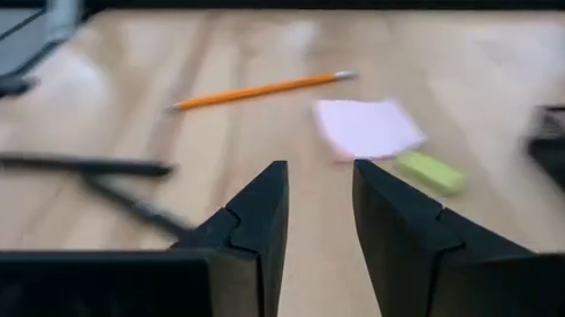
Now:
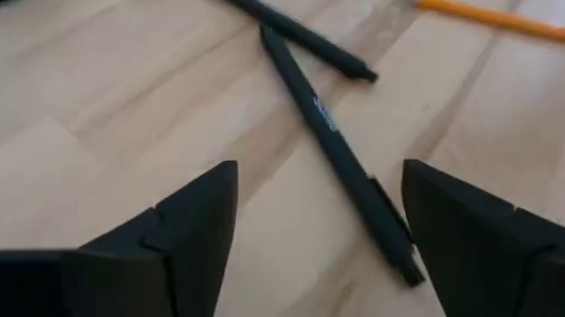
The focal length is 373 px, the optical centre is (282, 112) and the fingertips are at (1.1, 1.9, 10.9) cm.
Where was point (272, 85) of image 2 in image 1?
[107, 209]
